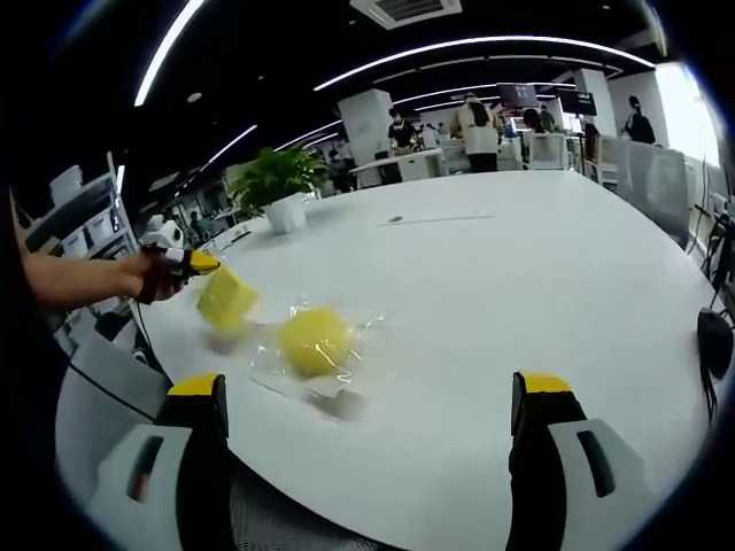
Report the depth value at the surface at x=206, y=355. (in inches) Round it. Around 13 inches.
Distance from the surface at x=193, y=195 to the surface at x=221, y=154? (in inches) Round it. Around 51 inches.
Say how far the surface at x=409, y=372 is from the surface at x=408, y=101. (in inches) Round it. They're about 269 inches apart.
